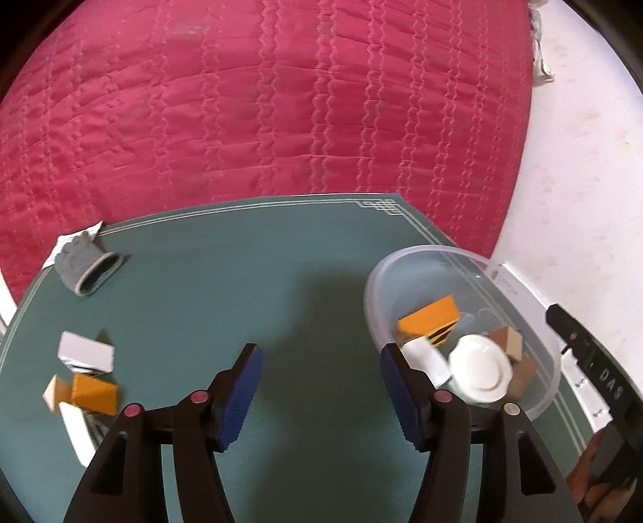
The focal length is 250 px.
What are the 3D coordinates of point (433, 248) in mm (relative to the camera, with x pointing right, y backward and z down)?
(133, -278, -42)

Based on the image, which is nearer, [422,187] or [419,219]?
[419,219]

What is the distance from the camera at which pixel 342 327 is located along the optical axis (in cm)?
22.5

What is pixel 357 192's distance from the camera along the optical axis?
49.8 cm

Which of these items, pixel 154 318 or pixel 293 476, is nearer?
pixel 293 476

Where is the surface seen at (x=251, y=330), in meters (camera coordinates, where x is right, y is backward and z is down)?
(-0.064, -0.215, 0.043)

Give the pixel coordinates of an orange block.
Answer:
(95,394)

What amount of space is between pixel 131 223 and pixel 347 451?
495 millimetres

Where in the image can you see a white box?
(85, 353)

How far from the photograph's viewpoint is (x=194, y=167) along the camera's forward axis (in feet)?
1.221

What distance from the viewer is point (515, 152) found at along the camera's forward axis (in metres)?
0.509

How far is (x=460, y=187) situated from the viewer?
545mm

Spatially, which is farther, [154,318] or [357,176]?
[357,176]

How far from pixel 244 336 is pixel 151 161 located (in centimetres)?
38.1

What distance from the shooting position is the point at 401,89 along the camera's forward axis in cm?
36.6

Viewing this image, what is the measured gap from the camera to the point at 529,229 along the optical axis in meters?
0.602

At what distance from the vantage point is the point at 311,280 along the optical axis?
27.2cm

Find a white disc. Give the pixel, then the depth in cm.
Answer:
(480, 368), 16.6 cm

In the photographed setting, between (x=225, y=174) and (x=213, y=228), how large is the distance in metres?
0.129

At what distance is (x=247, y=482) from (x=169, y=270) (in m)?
0.253
